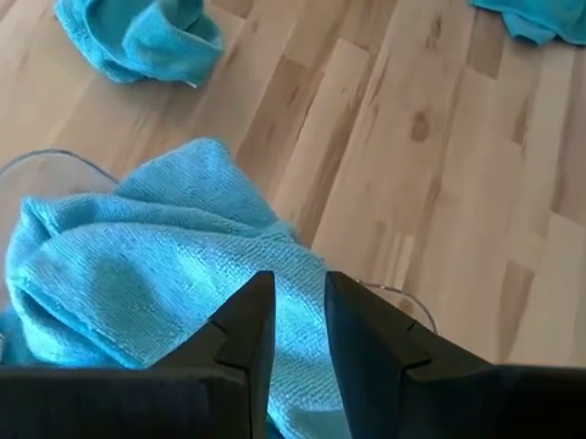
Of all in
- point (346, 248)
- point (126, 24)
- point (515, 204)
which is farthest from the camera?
point (515, 204)

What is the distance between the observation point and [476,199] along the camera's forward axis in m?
0.395

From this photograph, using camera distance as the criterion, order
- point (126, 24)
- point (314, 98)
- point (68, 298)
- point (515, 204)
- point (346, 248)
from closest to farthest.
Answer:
point (68, 298) → point (126, 24) → point (346, 248) → point (314, 98) → point (515, 204)

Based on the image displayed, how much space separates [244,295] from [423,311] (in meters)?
0.298

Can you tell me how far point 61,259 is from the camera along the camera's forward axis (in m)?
0.172

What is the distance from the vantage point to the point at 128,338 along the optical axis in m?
0.172

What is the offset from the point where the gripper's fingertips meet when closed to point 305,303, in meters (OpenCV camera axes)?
(0.003, 0.018, 0.069)

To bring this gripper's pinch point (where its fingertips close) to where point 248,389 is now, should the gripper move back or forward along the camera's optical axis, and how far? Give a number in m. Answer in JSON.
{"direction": "back", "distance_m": 0.056}

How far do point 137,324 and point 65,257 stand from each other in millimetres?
45

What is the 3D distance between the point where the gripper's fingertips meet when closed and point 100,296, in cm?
10.8

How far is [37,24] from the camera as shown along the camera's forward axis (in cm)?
32.0

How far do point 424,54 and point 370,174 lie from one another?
15.9 cm

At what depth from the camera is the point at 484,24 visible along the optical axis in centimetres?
46.0

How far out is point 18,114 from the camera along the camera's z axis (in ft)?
0.977

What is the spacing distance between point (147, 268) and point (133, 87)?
21.6 centimetres

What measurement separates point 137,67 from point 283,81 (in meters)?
0.138

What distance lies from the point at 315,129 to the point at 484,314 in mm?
226

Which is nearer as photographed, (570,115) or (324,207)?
(324,207)

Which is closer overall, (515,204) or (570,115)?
(515,204)

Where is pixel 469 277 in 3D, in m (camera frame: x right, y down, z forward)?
(0.161, 0.053, 0.371)

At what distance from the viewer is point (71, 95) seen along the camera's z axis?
31.3 cm

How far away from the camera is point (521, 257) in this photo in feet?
1.286

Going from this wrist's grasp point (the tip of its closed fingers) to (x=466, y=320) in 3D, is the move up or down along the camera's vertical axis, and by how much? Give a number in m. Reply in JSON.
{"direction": "down", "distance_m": 0.069}

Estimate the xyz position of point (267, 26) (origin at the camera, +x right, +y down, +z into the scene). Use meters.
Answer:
(-0.025, -0.187, 0.382)

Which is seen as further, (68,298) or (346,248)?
(346,248)

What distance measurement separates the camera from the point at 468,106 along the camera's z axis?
0.422 meters

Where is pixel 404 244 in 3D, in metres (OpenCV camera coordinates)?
(0.100, 0.022, 0.361)
